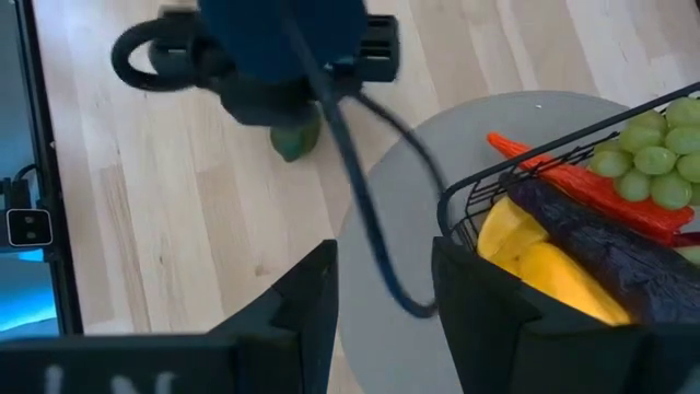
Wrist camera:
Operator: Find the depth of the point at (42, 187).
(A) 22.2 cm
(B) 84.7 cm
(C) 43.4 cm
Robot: C
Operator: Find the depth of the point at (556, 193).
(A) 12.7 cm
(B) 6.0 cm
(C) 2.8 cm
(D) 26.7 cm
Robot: D
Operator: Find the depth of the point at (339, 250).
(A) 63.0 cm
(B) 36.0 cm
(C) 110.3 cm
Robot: B
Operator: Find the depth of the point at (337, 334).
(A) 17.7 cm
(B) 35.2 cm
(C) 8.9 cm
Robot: B
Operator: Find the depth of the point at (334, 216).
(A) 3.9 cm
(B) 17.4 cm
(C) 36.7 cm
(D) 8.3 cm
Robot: C
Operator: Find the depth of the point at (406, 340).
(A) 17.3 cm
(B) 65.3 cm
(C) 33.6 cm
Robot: C
